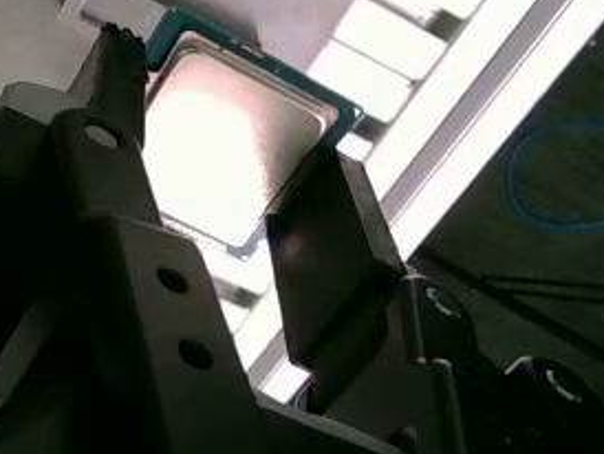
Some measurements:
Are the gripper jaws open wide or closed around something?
They're closed around a part, with one jaw on each side of it.

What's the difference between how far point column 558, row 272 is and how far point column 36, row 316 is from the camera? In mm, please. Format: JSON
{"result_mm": 1361}

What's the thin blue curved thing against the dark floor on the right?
A cable or hose

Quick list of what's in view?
CPU, black gripper jaws, white surface with slots, blue cable

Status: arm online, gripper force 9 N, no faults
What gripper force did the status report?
9 N

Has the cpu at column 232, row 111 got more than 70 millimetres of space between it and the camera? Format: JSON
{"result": true}

